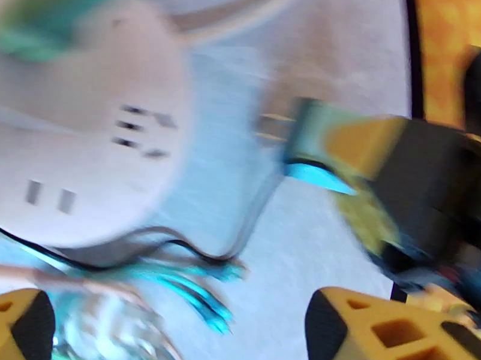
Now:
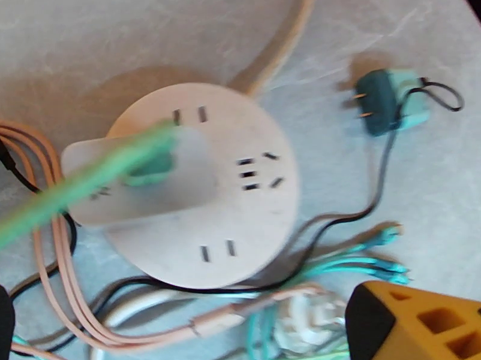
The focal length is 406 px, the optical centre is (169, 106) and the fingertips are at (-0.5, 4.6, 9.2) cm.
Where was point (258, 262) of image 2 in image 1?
[88, 235]
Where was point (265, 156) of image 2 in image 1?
[158, 118]
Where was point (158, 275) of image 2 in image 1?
out of view
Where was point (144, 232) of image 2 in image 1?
out of view
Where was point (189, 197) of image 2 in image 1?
[52, 111]
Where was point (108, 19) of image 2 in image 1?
out of view
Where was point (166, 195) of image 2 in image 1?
[26, 92]
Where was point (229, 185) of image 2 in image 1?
[102, 127]
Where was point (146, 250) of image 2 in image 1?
out of view
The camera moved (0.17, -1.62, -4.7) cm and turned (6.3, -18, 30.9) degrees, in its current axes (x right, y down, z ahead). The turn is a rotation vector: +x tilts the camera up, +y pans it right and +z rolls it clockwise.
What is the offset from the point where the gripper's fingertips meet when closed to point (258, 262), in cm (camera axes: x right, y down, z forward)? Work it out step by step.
Match in image 1: (88, 235)
Lens distortion: too large to triangulate
Depth ≈ 18.1 cm
Right of the camera ≈ 4.3 cm
Down from the camera ≈ 7.5 cm
Offset = (right, down, depth) - fingertips = (4.3, 7.5, 18.1) - (-0.5, 4.6, 9.2) = (4.8, 2.9, 8.9) cm
Between the fingers? no
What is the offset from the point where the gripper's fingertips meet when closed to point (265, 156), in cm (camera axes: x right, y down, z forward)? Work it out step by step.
Match in image 1: (158, 118)
Lens distortion: small, but the shift is too small to rely on once the turn is undone
Depth ≈ 20.0 cm
Right of the camera ≈ 4.9 cm
Down from the camera ≈ 2.5 cm
Offset = (right, down, depth) - fingertips = (4.9, 2.5, 20.0) - (-0.5, 4.6, 9.2) = (5.4, -2.1, 10.8) cm
Between the fingers? no
